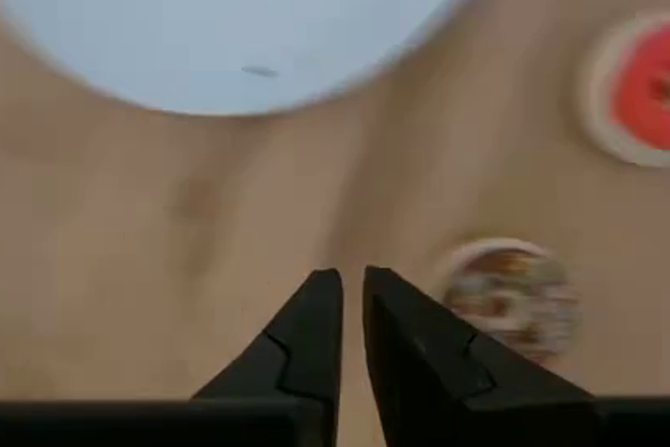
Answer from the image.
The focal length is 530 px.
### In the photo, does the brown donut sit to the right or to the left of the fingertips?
right

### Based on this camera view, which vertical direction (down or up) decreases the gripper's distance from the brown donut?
down

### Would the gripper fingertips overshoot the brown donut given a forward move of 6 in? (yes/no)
Yes

